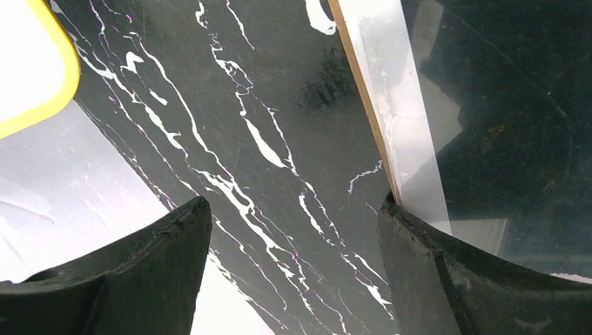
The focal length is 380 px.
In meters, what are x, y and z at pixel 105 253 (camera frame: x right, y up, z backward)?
(-0.045, -0.020, -0.090)

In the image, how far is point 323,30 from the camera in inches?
4.34

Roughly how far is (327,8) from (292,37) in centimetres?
1.7

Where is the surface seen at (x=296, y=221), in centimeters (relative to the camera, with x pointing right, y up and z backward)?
(0.0, -2.8, -19.5)

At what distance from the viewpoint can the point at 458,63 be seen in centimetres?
9.5

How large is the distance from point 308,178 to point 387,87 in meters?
0.064

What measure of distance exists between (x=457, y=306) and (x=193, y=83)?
0.439ft

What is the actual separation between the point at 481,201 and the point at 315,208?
77 millimetres

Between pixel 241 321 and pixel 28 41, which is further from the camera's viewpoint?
pixel 241 321

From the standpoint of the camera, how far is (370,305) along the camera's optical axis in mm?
211

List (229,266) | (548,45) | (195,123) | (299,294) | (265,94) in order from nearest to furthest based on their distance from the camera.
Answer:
1. (548,45)
2. (265,94)
3. (195,123)
4. (299,294)
5. (229,266)

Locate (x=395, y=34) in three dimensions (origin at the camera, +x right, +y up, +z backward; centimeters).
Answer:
(2.7, 3.5, -9.9)

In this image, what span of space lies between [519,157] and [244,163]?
0.119 metres

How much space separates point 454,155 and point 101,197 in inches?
11.34

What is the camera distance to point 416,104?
10.9cm

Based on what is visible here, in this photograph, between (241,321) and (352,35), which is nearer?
(352,35)

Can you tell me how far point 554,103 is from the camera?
88 millimetres

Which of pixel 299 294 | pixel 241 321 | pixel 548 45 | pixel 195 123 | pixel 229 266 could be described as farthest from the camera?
pixel 241 321

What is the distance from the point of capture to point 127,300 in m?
0.078

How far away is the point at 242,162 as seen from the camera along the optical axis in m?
0.185

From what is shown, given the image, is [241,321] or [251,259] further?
[241,321]

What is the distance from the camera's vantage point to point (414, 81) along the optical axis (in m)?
0.105

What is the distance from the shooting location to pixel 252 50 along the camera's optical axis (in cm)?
13.2
